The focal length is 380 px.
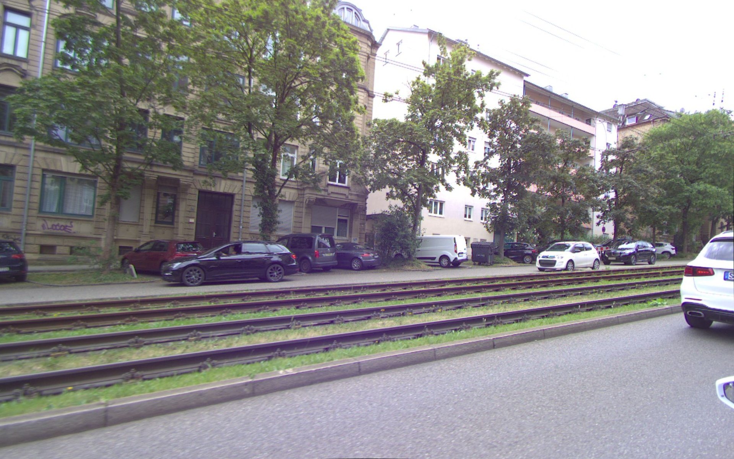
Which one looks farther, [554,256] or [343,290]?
[554,256]

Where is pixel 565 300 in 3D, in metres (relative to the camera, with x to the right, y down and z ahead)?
(4.49, 1.50, 8.66)

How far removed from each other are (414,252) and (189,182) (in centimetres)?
1331

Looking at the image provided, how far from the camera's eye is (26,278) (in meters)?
13.1

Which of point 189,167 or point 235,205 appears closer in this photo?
point 189,167

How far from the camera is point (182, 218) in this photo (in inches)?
797

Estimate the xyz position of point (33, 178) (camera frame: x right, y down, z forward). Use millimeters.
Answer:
(-15421, -2364, 17276)

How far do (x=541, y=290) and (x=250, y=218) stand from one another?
17328mm

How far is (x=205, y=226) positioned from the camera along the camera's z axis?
70.1 ft

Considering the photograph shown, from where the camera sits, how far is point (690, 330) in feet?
19.6

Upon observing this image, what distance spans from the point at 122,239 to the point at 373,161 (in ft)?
43.5

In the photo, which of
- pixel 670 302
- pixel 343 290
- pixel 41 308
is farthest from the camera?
pixel 343 290

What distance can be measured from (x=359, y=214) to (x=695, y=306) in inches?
842

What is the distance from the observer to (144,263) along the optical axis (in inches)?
601

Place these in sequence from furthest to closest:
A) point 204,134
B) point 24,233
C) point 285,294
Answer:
point 24,233
point 204,134
point 285,294

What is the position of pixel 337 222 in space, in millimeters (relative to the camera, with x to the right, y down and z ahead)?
(-2175, -647, 25273)

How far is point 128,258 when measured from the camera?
15728 mm

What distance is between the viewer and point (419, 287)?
31.0 ft

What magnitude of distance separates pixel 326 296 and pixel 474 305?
10.3 feet

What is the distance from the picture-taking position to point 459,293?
30.9ft

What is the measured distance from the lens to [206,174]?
21001 mm

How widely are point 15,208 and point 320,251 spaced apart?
13779 millimetres
